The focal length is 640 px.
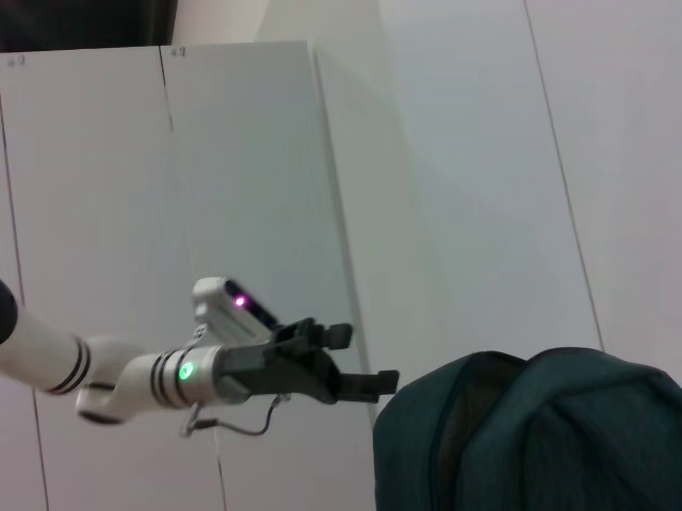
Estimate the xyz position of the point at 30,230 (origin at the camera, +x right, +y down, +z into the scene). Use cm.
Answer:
(-69.6, -6.3, 142.7)

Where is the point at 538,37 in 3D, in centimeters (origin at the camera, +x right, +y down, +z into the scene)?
(23.5, -27.3, 80.3)

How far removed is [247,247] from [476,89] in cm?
77.1

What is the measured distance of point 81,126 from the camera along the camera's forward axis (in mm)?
1482

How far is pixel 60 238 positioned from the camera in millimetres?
1444

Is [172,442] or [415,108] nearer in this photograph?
[415,108]

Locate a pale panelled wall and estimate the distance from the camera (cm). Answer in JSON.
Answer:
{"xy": [246, 160], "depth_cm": 155.7}

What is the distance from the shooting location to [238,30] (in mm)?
2149

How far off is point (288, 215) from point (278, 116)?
0.245 meters

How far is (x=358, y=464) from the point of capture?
1527 mm

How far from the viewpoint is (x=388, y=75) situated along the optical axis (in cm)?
118.8

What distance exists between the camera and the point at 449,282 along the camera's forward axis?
1.059 meters

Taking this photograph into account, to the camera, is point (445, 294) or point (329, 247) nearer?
point (445, 294)

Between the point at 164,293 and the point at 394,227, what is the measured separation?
0.593m

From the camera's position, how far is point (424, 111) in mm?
1075

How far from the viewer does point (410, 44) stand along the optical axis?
3.601ft

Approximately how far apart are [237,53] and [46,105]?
452mm

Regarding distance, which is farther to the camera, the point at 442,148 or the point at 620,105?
the point at 442,148
